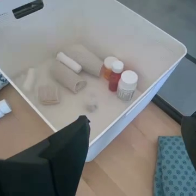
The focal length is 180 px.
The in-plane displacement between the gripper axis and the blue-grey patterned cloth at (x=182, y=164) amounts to 14.3 centimetres to the right and 23.7 centimetres down.
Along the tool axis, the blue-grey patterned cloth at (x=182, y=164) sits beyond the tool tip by 24.0 centimetres.
